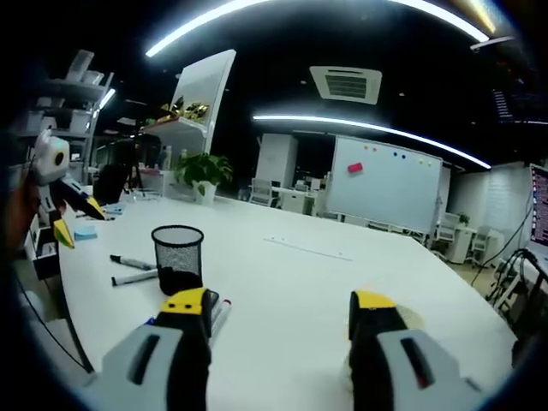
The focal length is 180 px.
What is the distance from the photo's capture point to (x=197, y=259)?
0.807 ft

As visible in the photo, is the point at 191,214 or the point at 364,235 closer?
the point at 191,214

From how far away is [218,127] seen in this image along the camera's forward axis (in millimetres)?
4288

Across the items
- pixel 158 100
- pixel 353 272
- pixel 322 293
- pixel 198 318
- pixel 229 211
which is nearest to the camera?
pixel 198 318

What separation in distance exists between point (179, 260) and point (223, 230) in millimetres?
383

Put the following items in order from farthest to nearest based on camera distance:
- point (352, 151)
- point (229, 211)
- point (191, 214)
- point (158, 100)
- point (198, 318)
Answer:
point (158, 100)
point (352, 151)
point (229, 211)
point (191, 214)
point (198, 318)

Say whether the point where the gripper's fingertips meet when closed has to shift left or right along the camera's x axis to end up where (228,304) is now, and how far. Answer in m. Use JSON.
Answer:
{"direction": "left", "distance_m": 0.090}

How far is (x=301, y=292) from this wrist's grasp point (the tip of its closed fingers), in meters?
0.22

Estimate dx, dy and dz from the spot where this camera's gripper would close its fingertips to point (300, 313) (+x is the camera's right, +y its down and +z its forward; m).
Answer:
(0.020, 0.118, 0.123)

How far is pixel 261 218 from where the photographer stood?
869 mm

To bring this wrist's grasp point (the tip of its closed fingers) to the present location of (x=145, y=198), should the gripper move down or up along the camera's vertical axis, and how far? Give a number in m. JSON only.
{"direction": "up", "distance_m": 0.100}

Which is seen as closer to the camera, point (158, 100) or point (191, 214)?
point (191, 214)

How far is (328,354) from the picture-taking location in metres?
0.17

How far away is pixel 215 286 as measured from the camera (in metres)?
0.28

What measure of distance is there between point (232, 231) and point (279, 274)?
298 mm

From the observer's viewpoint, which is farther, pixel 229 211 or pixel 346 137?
pixel 346 137

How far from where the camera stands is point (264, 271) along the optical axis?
379 mm

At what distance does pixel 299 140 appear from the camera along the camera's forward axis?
5.85 metres

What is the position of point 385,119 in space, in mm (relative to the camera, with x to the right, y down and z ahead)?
(2249, -1865, 3099)

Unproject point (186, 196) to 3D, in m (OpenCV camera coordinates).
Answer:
(-0.634, -0.061, 1.080)

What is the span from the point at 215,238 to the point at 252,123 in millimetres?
5473

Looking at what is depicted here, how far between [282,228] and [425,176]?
113.9 cm

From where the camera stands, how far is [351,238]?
74.6 cm

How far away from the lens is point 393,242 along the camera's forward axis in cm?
73.9

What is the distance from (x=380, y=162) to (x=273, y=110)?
11.634 ft

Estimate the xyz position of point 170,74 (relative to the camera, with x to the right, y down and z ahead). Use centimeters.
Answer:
(-212.5, -251.1, 226.8)

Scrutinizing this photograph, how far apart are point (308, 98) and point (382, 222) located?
3.01 m
